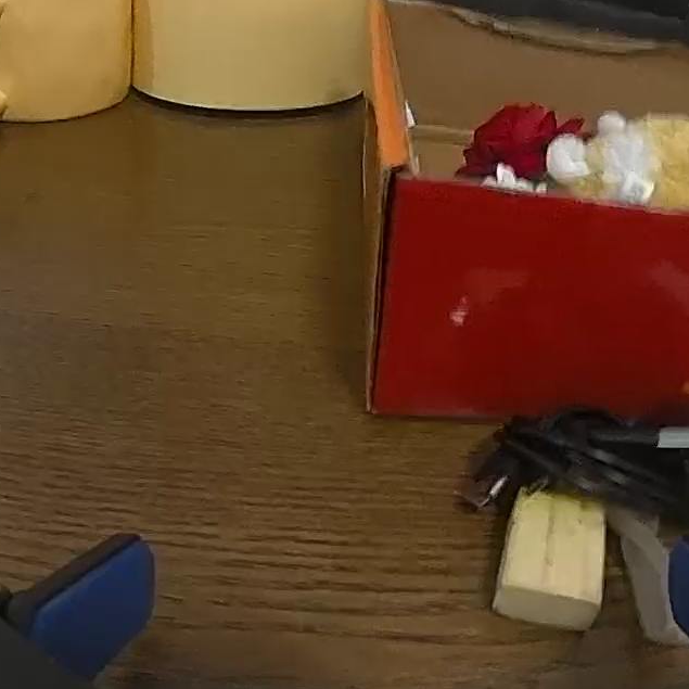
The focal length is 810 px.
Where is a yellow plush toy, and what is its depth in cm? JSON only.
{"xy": [667, 162], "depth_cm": 21.8}
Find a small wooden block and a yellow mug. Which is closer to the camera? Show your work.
Small wooden block: pixel (553, 548), depth ≈ 16.9 cm
Yellow mug: pixel (52, 53), depth ≈ 36.0 cm
Compare the depths: 16.9 < 36.0
Closer to the camera: small wooden block
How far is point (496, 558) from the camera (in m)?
0.181
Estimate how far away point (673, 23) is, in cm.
51.3
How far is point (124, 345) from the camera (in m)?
0.231
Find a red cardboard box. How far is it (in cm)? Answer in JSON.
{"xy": [505, 304], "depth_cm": 19.5}
